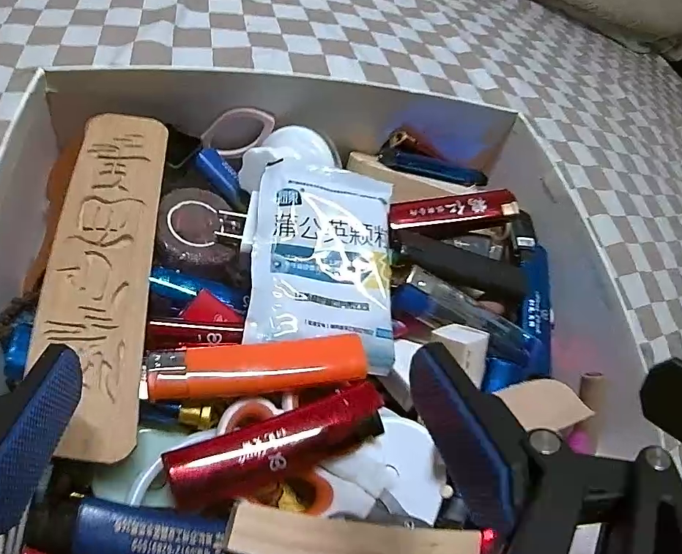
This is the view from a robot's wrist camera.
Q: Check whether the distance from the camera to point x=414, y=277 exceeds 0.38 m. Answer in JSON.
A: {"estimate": false}
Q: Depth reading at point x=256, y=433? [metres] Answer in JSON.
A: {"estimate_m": 0.144}
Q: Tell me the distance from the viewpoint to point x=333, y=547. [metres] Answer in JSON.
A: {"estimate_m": 0.131}
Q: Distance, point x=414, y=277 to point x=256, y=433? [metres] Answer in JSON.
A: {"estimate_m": 0.096}
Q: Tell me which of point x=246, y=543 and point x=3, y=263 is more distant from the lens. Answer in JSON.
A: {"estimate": "point x=3, y=263"}
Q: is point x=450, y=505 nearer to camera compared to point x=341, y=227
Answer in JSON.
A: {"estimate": true}
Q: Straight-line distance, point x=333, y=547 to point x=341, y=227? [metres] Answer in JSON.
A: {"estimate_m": 0.131}
